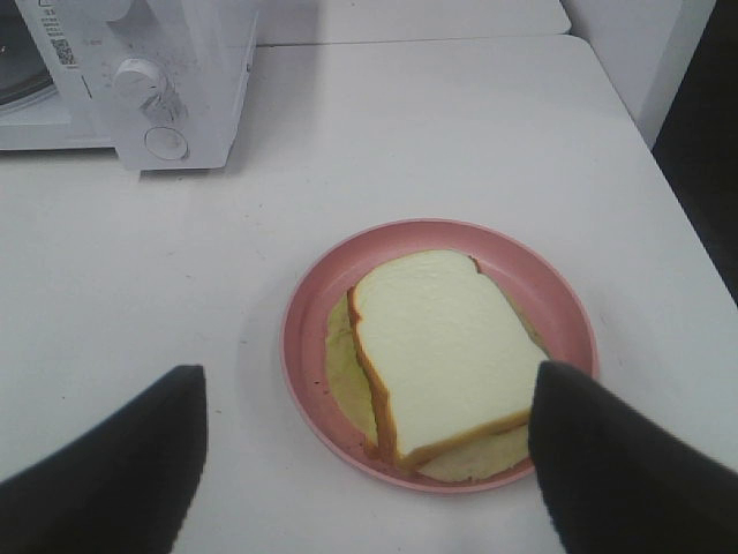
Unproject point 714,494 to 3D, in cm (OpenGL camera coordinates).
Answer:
(4.3, -3.0, -7.2)

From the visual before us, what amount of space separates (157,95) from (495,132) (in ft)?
1.042

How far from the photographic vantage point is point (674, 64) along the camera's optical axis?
0.542 m

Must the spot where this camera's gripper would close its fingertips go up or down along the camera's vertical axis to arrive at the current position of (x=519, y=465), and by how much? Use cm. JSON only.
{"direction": "down", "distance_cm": 9.1}

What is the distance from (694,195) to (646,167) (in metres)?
1.050

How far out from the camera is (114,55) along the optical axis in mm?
442

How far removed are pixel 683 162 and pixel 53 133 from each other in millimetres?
1490

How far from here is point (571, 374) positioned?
11.0cm

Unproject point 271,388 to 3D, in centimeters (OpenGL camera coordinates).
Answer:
(-6.6, -9.1, -39.3)

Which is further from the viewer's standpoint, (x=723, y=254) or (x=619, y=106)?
(x=723, y=254)

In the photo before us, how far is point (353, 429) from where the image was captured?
1.191ft

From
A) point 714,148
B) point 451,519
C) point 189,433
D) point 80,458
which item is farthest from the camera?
point 714,148

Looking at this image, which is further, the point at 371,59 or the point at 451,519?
the point at 371,59

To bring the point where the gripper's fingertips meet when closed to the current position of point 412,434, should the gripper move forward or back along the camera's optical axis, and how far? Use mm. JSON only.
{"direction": "forward", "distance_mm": 199}

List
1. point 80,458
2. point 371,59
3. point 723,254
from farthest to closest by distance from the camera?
point 723,254, point 371,59, point 80,458

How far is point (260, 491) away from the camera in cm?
34.8

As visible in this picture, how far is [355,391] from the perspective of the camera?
0.370 m

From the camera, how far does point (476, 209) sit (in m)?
0.505

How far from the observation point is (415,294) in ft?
1.257

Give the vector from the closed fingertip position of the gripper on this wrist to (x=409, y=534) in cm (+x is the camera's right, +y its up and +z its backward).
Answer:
(2.3, -12.8, -20.9)

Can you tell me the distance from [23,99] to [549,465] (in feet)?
1.926

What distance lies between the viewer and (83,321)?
0.437 meters

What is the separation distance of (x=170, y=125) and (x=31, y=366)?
216mm

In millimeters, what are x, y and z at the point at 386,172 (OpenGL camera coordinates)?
(18, 77, -540)

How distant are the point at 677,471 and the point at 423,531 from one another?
0.931 ft

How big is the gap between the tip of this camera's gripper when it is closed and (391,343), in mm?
240

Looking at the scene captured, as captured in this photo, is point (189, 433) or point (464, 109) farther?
point (464, 109)
